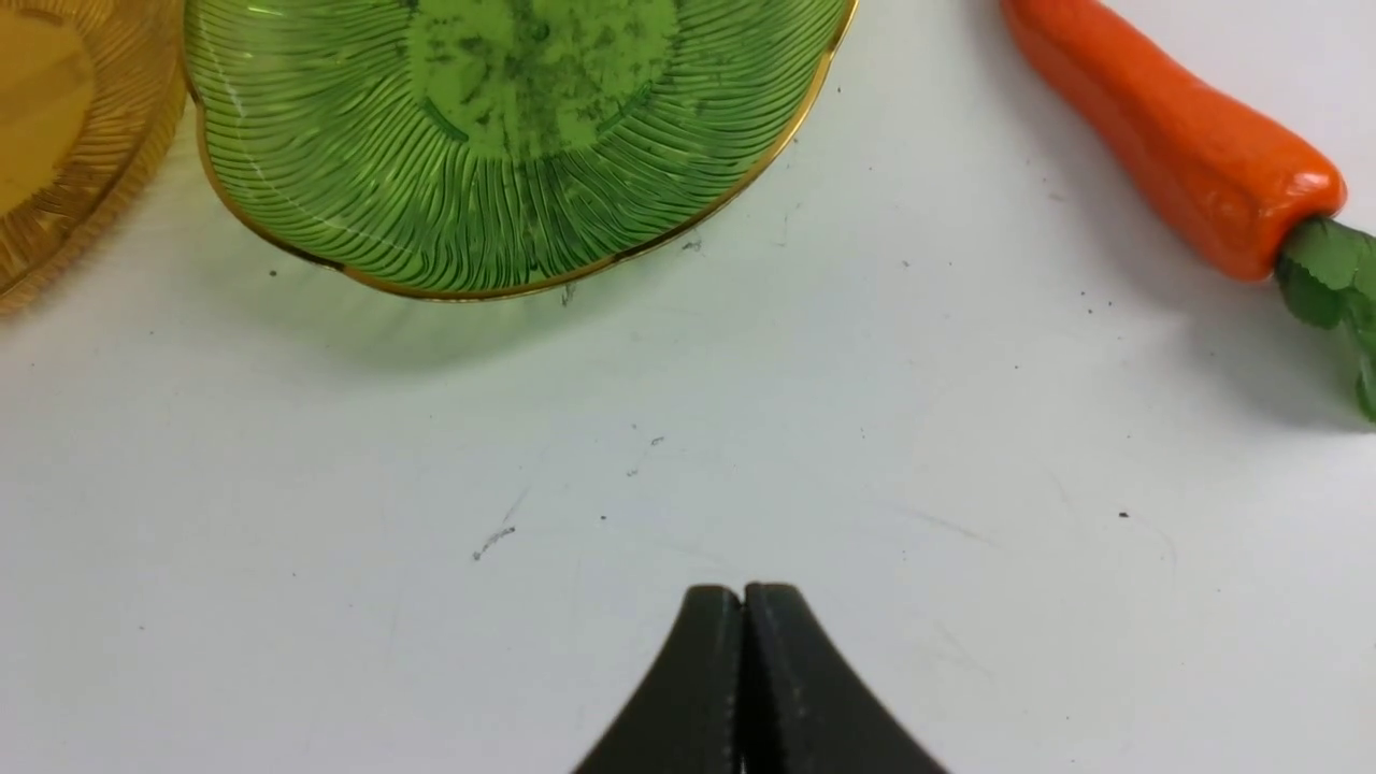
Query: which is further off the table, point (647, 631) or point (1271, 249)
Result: point (1271, 249)
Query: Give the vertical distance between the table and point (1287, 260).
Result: 3 cm
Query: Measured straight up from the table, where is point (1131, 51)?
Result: 3 cm
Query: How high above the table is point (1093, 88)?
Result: 2 cm
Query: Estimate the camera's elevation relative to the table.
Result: 31 cm
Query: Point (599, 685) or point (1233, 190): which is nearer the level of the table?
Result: point (599, 685)
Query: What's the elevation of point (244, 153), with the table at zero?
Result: 3 cm
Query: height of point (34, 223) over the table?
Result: 2 cm
